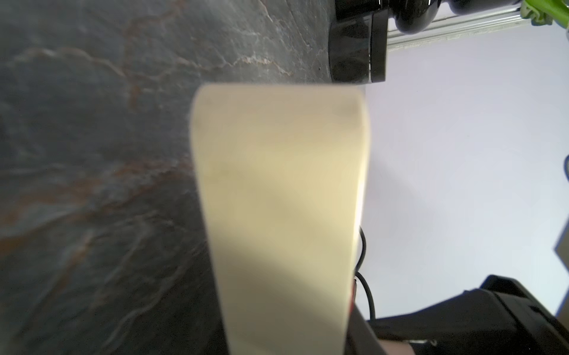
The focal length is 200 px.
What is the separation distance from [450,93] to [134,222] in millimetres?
707

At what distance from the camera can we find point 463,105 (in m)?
0.520

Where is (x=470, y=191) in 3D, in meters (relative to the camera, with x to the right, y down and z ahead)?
(0.475, 0.039, 0.517)

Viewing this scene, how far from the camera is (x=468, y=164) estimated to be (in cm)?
51.7

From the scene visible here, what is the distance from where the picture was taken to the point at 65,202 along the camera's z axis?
0.046 metres

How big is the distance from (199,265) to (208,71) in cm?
7.2

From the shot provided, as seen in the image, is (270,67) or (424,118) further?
(424,118)

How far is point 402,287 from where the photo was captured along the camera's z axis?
56.7 centimetres

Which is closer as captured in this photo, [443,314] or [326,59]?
[443,314]

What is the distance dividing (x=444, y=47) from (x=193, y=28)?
718 millimetres

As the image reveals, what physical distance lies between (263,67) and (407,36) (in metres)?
0.651

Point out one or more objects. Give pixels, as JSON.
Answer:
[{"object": "power strip", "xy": [277, 200]}]

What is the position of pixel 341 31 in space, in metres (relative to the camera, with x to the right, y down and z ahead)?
(0.059, -0.146, 0.216)

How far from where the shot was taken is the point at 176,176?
69 millimetres

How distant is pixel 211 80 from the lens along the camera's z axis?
0.080 meters

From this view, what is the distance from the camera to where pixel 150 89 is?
2.39 inches

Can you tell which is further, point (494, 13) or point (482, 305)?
point (494, 13)

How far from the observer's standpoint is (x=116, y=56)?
53 mm
